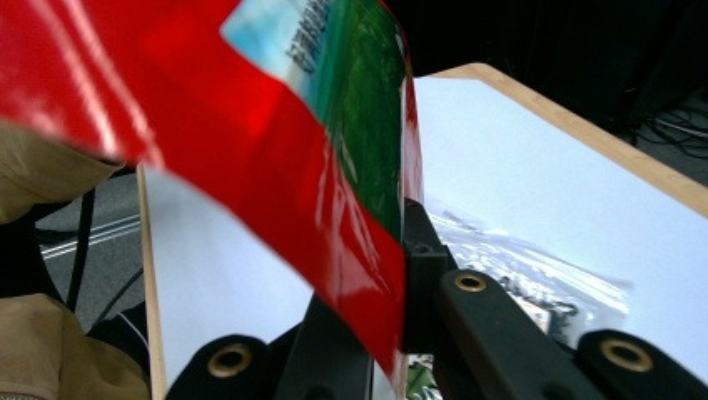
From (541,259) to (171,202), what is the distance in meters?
0.39

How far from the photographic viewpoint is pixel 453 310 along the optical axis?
2.55 inches

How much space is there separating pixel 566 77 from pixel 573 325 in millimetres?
1512

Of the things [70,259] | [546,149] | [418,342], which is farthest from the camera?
[70,259]

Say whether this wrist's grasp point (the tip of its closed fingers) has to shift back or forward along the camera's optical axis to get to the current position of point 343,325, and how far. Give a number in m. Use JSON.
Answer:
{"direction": "back", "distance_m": 0.050}

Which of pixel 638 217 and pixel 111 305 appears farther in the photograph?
pixel 111 305

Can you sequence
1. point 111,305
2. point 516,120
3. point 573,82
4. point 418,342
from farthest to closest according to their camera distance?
point 573,82, point 111,305, point 516,120, point 418,342

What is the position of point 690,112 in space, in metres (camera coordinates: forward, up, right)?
(1.655, 0.402, 1.545)

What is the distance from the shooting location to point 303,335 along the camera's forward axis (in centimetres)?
6.0

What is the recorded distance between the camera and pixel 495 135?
46.9 cm

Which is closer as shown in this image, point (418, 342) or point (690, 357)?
point (418, 342)

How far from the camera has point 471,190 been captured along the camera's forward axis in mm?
400

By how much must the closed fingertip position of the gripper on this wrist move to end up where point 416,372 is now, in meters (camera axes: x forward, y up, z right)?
(0.130, -0.109, 0.033)

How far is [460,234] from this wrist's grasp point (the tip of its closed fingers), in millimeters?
250

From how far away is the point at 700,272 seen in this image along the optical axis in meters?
0.32

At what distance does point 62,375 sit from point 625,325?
428mm

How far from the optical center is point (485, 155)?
441 millimetres

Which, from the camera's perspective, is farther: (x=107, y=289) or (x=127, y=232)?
(x=127, y=232)

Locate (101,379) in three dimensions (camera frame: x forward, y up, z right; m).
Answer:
(0.296, -0.148, -0.207)

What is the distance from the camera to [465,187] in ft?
1.32

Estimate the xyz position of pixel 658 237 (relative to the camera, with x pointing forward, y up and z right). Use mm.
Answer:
(344, -36, 291)

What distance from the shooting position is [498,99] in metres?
0.53

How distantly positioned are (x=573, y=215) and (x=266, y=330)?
0.32 m

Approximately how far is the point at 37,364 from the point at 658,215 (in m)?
0.55

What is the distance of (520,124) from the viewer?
485mm

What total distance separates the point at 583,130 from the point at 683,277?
0.789 feet

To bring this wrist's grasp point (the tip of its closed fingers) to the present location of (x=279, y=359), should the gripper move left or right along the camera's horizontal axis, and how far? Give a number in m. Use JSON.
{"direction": "left", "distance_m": 0.021}
